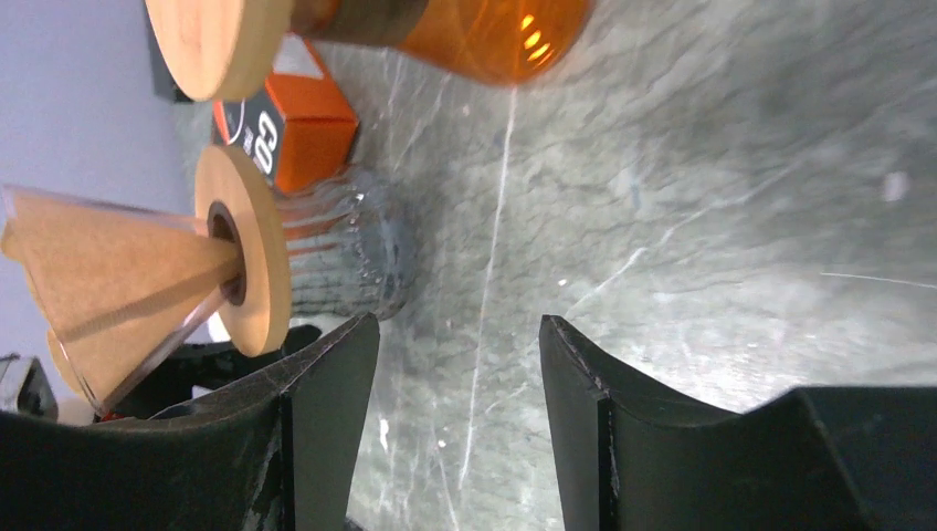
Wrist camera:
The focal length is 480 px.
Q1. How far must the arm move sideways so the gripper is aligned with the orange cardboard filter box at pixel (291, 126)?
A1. Estimate: 116 millimeters to the left.

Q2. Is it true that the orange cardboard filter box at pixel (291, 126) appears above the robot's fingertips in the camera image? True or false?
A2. True.

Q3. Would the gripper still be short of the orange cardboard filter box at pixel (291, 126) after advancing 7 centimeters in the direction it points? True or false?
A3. true

